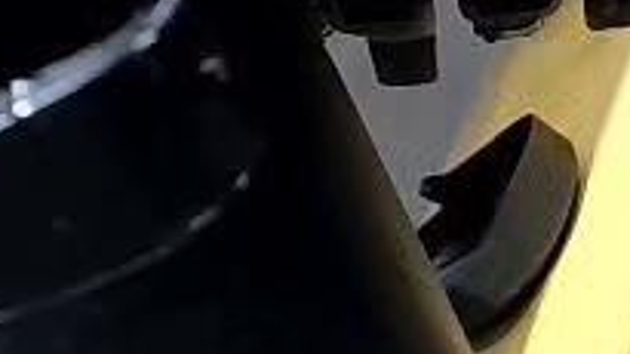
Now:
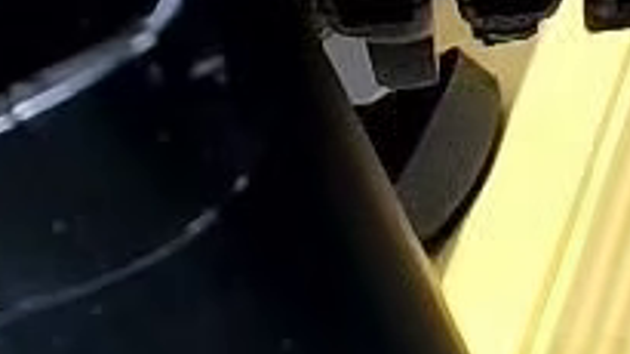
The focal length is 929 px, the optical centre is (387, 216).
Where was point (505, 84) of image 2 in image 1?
[581, 149]
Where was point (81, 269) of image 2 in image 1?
on the gripper
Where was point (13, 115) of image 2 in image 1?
on the gripper
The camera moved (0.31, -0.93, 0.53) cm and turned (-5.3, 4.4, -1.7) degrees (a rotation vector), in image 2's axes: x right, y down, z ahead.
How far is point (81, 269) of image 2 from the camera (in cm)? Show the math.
Same point in image 1: it moves with the camera, so can't triangulate
Depth ~ 5.5 cm
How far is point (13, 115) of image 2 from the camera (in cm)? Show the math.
Same point in image 1: it moves with the camera, so can't triangulate
Depth ~ 5.3 cm
